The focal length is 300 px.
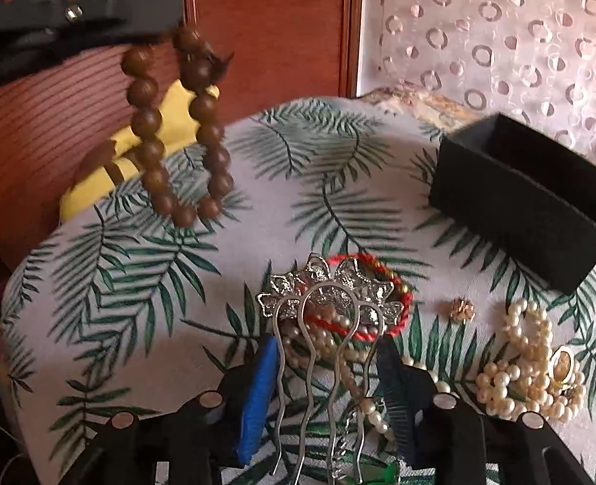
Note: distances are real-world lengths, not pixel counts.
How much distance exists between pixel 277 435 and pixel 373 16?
95.59 inches

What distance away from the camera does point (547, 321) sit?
0.125 meters

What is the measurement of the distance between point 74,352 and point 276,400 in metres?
0.131

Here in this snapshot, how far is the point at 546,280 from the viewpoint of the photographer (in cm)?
15.1

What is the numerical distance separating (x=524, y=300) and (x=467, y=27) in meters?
2.073

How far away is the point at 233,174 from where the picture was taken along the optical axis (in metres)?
0.261

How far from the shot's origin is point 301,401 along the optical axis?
0.120 m

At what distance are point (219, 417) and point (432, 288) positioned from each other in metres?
0.134

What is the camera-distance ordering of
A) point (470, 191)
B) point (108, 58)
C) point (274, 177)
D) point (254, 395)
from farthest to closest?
point (108, 58)
point (274, 177)
point (470, 191)
point (254, 395)

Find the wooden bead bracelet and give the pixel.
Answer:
(177, 128)

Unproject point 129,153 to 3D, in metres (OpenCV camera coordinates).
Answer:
(-0.326, -0.175, 0.499)

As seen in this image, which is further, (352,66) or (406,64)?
(406,64)

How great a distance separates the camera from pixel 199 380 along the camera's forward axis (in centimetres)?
13.0

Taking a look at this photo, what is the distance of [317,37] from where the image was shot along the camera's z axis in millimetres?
984

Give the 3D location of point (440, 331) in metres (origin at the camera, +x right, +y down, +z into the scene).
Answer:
(0.073, 0.045, 0.139)

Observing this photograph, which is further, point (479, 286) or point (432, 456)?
point (479, 286)

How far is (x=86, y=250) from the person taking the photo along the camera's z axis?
0.205 metres

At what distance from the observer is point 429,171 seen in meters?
0.249
